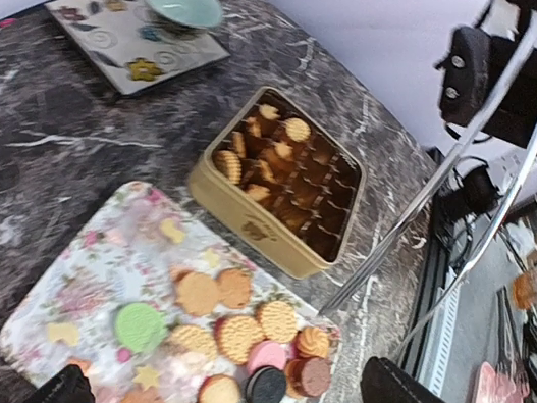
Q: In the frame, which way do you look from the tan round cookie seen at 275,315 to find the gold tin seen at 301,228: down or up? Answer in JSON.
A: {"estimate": "up"}
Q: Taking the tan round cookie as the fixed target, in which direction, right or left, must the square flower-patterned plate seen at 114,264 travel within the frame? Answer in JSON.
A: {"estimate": "right"}
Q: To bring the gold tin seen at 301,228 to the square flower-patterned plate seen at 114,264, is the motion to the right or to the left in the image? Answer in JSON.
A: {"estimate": "left"}
